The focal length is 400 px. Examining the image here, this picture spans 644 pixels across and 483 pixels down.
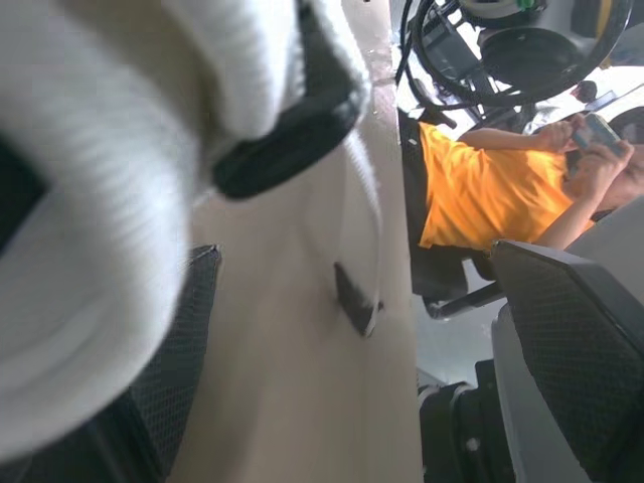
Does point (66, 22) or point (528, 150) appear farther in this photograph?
point (528, 150)

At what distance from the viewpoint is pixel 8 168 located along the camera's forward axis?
0.054 m

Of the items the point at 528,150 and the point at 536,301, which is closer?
the point at 536,301

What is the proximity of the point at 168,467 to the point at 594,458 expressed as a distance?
71mm

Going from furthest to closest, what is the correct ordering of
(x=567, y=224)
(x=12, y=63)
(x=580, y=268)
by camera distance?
(x=567, y=224) > (x=580, y=268) > (x=12, y=63)

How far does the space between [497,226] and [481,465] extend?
0.828 m

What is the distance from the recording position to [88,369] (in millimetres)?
61

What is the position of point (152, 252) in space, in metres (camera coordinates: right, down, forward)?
(-0.029, 0.002, 0.065)

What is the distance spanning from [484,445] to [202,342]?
0.224 metres

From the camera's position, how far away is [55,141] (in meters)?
0.057

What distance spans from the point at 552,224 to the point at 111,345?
107.3 centimetres

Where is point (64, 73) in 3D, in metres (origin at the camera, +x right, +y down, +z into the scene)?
(-0.038, -0.024, 0.057)

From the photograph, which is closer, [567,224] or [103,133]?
[103,133]

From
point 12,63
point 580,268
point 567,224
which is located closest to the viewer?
point 12,63

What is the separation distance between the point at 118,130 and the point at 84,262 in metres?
0.021

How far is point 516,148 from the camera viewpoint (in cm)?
98.9

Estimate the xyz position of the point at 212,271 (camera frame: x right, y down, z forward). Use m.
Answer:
(-0.028, 0.008, 0.097)

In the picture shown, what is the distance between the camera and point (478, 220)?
978mm

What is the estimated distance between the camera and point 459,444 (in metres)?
0.251

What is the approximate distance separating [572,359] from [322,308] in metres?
0.094

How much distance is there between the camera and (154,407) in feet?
0.215

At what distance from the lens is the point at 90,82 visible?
6.0cm

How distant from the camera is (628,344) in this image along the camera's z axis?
0.198ft
